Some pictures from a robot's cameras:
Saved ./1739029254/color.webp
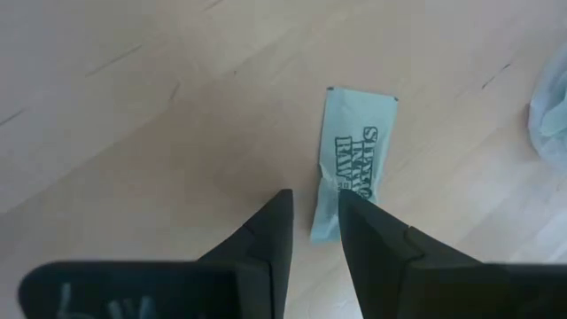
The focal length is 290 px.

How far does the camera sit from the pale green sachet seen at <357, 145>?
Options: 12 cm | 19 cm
12 cm
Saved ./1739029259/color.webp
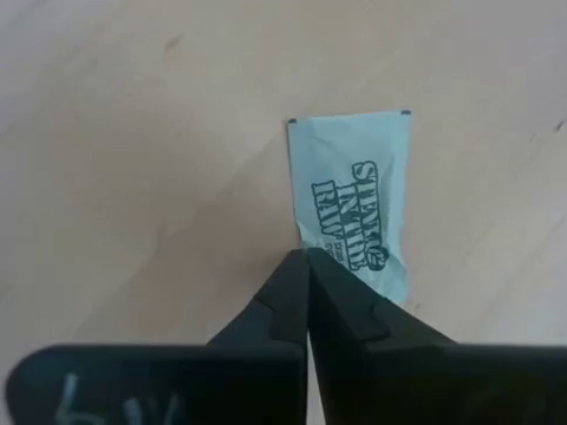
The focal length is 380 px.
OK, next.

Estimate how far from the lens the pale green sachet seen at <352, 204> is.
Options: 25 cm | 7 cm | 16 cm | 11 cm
11 cm
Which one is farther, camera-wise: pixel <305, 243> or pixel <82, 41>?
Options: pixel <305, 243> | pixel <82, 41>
pixel <305, 243>
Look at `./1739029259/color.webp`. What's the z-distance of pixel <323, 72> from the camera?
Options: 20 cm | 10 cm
10 cm
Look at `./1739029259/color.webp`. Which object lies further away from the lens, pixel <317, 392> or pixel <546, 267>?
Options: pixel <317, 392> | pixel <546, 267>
pixel <546, 267>
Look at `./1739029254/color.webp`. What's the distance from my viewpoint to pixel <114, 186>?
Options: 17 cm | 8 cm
8 cm
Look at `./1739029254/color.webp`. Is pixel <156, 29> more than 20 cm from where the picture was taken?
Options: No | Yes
No
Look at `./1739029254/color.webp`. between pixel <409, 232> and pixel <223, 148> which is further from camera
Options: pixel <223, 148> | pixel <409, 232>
pixel <223, 148>
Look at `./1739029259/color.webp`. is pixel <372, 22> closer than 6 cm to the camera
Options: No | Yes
No
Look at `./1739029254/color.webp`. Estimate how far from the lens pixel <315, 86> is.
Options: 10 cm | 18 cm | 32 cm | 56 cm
10 cm
